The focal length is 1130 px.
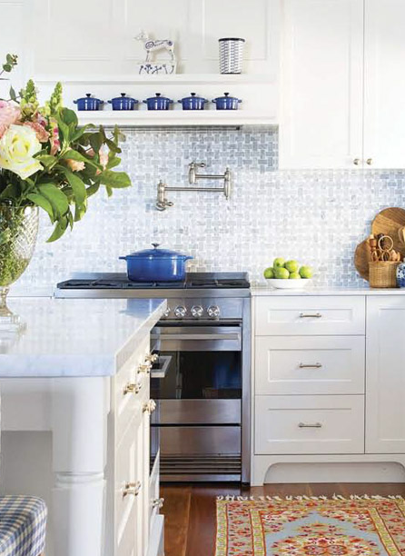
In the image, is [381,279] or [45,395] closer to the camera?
[45,395]

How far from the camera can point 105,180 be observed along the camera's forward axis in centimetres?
247

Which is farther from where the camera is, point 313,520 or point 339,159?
point 339,159

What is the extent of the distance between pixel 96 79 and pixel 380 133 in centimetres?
132

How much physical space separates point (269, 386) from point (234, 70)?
1437 millimetres

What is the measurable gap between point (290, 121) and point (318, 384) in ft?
4.03

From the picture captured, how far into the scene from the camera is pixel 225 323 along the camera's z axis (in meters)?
5.08

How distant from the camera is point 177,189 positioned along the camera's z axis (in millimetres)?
5678

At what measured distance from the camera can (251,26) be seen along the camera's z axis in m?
5.29

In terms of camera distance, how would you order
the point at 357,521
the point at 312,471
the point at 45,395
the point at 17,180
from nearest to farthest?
the point at 45,395 → the point at 17,180 → the point at 357,521 → the point at 312,471

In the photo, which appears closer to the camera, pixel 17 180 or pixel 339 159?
pixel 17 180

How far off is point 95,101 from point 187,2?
0.61 metres

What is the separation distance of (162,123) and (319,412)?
1.52 meters

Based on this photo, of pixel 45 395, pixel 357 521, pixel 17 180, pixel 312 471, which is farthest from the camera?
pixel 312 471

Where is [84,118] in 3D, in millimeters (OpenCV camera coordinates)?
(-543, -732, 5355)

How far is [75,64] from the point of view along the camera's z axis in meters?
5.29

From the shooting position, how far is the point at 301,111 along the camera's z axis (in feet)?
17.5

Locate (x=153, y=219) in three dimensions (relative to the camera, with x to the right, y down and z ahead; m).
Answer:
(-0.25, -0.29, 5.73)

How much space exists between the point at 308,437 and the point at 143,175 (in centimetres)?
157

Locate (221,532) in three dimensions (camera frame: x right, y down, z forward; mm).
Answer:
(69, 952, 4172)

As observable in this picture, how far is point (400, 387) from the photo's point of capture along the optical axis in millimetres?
5111

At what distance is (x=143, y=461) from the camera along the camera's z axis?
10.0 ft

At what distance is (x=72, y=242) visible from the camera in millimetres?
5719
